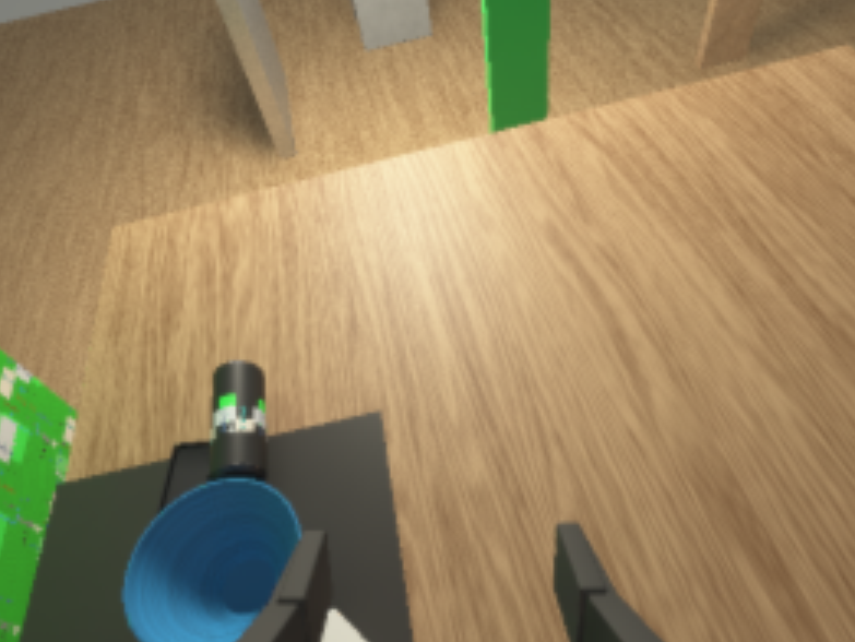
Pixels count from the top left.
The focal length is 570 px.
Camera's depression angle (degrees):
48
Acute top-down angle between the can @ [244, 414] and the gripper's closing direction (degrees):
79
